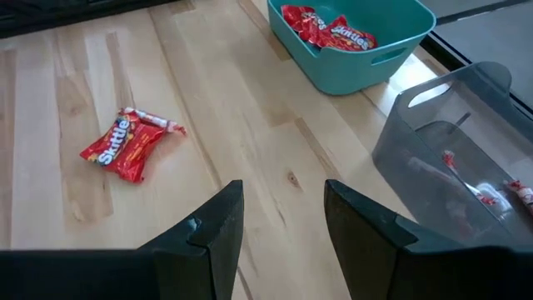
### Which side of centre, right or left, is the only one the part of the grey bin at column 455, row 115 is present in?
Right

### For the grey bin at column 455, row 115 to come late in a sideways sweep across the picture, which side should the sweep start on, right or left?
Left

